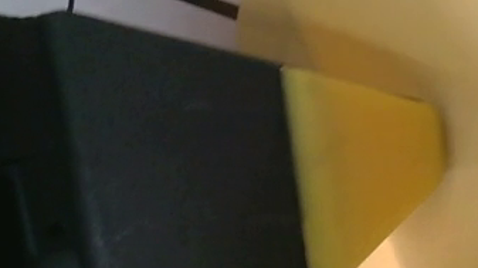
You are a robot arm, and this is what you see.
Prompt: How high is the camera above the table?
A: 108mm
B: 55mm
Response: A: 108mm

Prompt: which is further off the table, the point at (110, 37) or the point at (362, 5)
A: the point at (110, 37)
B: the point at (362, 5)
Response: A: the point at (110, 37)

